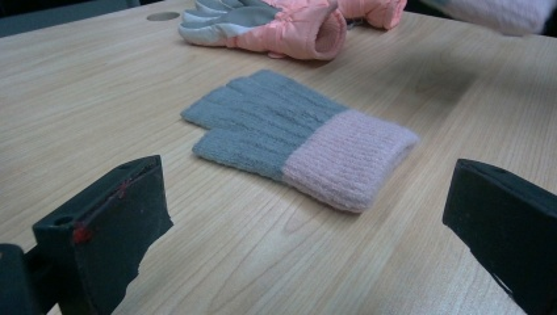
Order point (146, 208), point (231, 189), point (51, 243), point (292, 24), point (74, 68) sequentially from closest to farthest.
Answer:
point (51, 243) < point (146, 208) < point (231, 189) < point (292, 24) < point (74, 68)

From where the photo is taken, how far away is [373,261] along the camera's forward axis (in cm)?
13.4

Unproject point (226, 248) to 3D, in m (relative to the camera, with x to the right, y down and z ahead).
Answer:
(-0.025, 0.044, 0.139)

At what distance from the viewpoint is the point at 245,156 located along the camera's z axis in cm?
17.9

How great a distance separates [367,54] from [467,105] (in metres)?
0.123

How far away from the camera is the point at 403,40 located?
0.353 metres

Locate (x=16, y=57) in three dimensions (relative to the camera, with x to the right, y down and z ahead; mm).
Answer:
(-299, -115, 323)

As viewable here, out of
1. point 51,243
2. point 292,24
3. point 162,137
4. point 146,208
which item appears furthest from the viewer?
point 292,24

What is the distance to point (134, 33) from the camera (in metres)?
0.381

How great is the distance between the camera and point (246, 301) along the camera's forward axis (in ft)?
0.396

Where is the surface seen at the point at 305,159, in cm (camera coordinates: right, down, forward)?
(1.6, 0.1, 16.8)

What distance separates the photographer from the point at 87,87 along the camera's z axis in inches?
10.52

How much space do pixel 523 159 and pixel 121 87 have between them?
0.326 meters

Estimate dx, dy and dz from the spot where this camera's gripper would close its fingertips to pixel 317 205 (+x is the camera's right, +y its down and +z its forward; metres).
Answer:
(0.012, 0.019, 0.046)

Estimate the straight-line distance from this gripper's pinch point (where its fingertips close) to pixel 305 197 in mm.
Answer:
53

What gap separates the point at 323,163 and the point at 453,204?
0.274 feet

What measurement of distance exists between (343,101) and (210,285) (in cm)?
17.9

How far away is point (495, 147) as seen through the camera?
196 mm

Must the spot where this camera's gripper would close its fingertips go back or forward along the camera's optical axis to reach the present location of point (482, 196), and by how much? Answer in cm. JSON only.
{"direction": "back", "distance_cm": 3.9}

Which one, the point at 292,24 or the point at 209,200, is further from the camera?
the point at 292,24

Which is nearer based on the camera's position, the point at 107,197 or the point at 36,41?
the point at 107,197

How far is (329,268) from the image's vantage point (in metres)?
0.131

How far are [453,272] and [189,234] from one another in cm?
12.7

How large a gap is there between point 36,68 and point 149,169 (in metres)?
0.321

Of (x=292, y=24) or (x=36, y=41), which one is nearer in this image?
(x=292, y=24)

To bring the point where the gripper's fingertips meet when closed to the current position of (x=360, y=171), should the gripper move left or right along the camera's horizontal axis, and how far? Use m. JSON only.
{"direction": "right", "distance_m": 0.035}

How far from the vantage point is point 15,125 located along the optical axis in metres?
0.220
